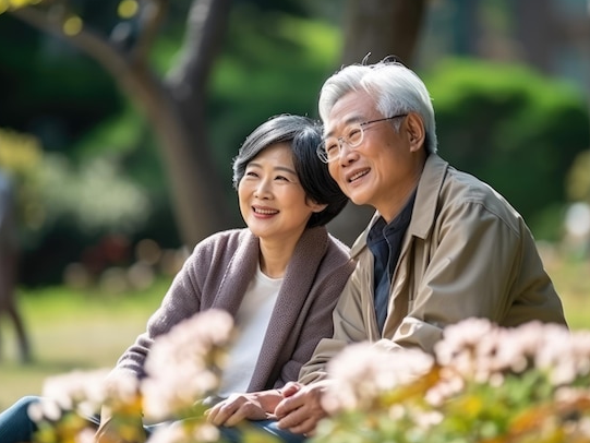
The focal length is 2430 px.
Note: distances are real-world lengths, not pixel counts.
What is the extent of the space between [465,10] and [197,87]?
38.8m

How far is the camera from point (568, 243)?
28473 mm

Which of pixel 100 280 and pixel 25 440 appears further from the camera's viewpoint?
pixel 100 280

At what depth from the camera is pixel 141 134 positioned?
29474mm

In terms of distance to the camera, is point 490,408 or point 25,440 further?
point 25,440

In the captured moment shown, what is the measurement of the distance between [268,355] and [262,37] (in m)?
26.5

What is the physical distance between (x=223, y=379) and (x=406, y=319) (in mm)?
985

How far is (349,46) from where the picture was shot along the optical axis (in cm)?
1207

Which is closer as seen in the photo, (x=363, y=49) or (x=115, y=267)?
(x=363, y=49)

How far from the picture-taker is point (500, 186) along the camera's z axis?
30.8 metres

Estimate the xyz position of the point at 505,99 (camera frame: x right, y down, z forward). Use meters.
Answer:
(2.79, -1.61, 32.28)

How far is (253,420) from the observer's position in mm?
6123

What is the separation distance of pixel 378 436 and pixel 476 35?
49696 millimetres

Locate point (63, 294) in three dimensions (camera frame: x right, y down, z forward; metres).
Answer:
(-2.63, 0.82, 27.68)

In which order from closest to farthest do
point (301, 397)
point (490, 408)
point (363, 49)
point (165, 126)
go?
1. point (490, 408)
2. point (301, 397)
3. point (363, 49)
4. point (165, 126)

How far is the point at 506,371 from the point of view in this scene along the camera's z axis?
6.26m

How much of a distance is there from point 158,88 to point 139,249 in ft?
44.6

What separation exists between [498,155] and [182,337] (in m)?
27.0

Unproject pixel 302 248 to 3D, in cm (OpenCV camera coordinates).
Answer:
(2, 8, 697)

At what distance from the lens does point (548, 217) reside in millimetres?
31388

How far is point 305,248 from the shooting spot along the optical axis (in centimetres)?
697

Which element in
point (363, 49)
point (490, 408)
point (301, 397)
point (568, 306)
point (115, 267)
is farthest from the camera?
point (115, 267)

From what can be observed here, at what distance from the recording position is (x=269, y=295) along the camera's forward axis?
7008mm
